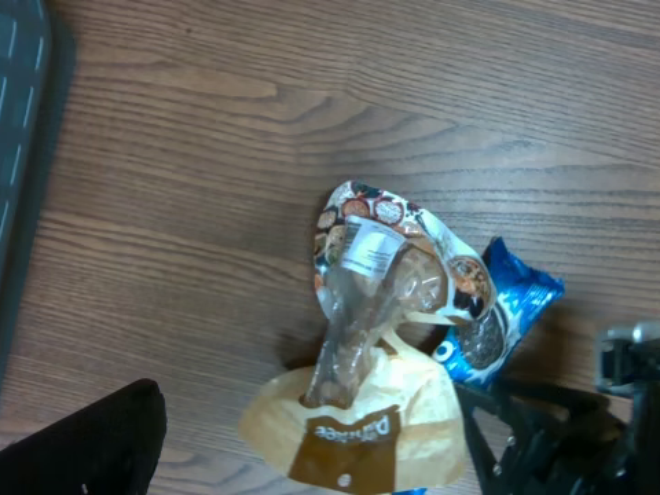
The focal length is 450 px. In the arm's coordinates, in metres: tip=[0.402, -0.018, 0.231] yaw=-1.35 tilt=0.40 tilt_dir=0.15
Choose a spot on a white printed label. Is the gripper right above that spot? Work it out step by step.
White printed label: at (371, 246)
Going straight down, the gripper lands at: (382, 285)
Gap right in the picture ≈ -0.008 m
Gap up in the picture ≈ 0.024 m
Picture right, in the arm's axes = (cos(yaw), sin(yaw)) = (cos(-1.35), sin(-1.35)) = (0.219, -0.976)
Picture up, in the arm's axes = (-sin(yaw), cos(yaw)) = (0.976, 0.219)
Move = gap right · picture right + gap up · picture up = -0.008 · (0.219, -0.976) + 0.024 · (0.976, 0.219) = (0.022, 0.013) m
Target = tip + move = (0.402, -0.018) + (0.022, 0.013) = (0.424, -0.005) m
Distance to move = √(0.022² + 0.013²) = 0.026 m
Lined up (within 0.02 m)? 0.026 ≥ 0.02, so no
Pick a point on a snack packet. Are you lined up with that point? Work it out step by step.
Snack packet: at (351, 424)
Going straight down, the gripper lands at: (382, 285)
Gap right in the picture ≈ -0.019 m
Gap up in the picture ≈ -0.090 m
Picture right, in the arm's axes = (cos(yaw), sin(yaw)) = (cos(-1.35), sin(-1.35)) = (0.219, -0.976)
Picture up, in the arm's axes = (-sin(yaw), cos(yaw)) = (0.976, 0.219)
Move = gap right · picture right + gap up · picture up = -0.019 · (0.219, -0.976) + (-0.090) · (0.976, 0.219) = (-0.092, -0.001) m
Target = tip + move = (0.402, -0.018) + (-0.092, -0.001) = (0.310, -0.019) m
Distance to move = √((-0.092)² + (-0.001)²) = 0.092 m
Lined up (within 0.02 m)? 0.092 ≥ 0.02, so no
